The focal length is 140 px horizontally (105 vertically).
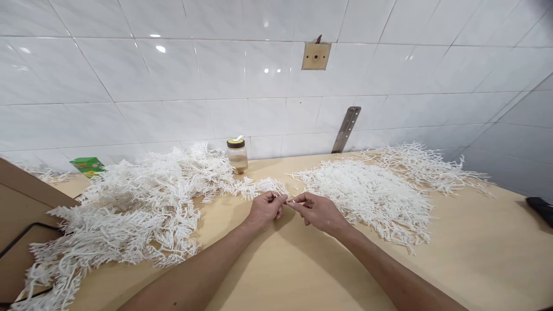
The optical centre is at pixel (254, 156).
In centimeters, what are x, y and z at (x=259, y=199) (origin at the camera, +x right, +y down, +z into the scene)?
(1.2, 15.0, 35.8)

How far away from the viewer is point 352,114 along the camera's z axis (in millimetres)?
600

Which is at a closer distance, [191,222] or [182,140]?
[191,222]

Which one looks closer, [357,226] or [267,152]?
[357,226]

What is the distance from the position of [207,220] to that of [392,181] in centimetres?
63.0

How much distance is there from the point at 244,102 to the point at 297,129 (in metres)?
0.282

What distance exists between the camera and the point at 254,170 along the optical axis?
596 millimetres

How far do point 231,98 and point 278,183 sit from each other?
1.430 feet

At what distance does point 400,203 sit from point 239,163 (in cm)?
52.1

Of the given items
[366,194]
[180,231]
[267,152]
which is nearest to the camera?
[180,231]

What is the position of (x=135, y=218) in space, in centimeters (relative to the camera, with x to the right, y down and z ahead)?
(-26.2, 18.4, 30.1)

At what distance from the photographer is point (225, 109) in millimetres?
522

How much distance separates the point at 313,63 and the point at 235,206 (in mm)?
664

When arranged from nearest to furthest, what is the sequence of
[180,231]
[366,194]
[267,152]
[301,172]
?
[180,231] < [366,194] < [301,172] < [267,152]

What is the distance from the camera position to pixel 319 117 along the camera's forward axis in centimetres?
60.1

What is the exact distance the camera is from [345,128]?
64.9 centimetres

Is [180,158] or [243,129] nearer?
[180,158]

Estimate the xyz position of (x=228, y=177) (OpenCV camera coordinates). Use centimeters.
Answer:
(-9.4, 10.3, 48.9)

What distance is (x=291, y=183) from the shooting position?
50.6 centimetres

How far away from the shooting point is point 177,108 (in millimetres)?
493

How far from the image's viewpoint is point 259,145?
0.644 metres

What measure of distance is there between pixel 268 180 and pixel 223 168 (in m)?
0.175

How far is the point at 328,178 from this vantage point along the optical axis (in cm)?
47.3
